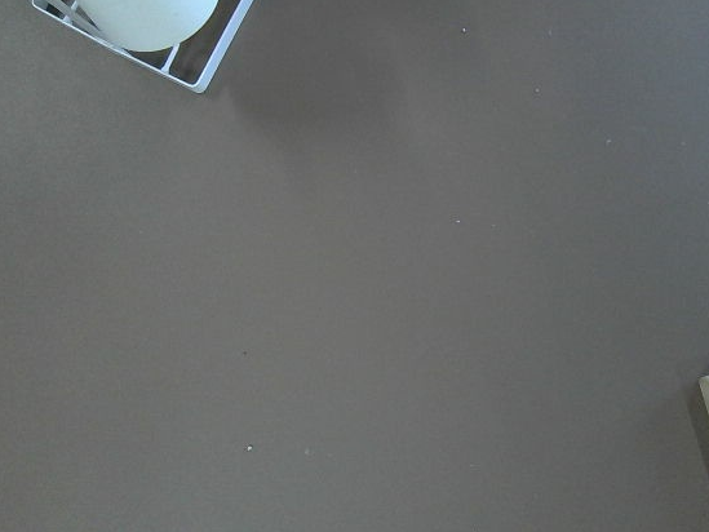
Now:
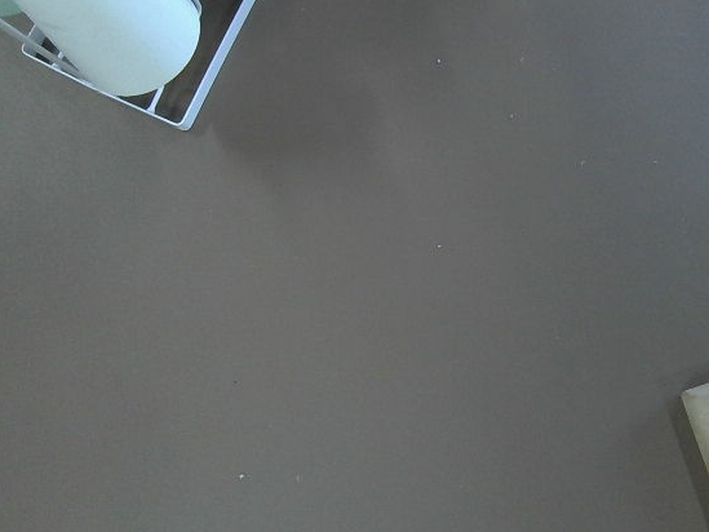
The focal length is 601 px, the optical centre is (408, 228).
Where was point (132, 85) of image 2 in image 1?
[147, 41]
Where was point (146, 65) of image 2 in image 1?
[163, 19]
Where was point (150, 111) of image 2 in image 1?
[164, 71]
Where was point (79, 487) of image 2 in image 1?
[83, 454]
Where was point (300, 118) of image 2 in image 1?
[318, 84]
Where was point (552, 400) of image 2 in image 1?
[567, 382]
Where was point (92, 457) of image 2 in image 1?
[97, 424]
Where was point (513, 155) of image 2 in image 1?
[537, 130]
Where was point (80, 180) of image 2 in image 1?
[90, 140]
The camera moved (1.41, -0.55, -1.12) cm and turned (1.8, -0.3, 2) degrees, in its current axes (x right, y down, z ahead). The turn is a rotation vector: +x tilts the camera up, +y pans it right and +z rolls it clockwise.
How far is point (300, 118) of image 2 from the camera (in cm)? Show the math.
In image 1: (318, 84)
Lens distortion: small
Corrected for the turn = (318, 84) rotated by (-1.8, 0.3, -2) degrees = (317, 107)
Disparity in x = 317 − 300 = 17 px
Pixels from centre = 317 − 408 = -91 px
Depth = (focal length × move right − pixels from centre × move ahead) / disparity = (601 × 1.41 − (-91) × (-1.12)) / 17 = (847.41 − 101.92) / 17 = 745.49 / 17 = 43.9 cm
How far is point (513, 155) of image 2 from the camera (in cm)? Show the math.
In image 1: (537, 130)
Lens distortion: small
Corrected for the turn = (537, 130) rotated by (-1.8, 0.3, -2) degrees = (537, 145)
Disparity in x = 537 − 513 = 24 px
Pixels from centre = 537 − 408 = 129 px
Depth = (focal length × move right − pixels from centre × move ahead) / disparity = (601 × 1.41 − 129 × (-1.12)) / 24 = (847.41 − (-144.48)) / 24 = 991.89 / 24 = 41.3 cm
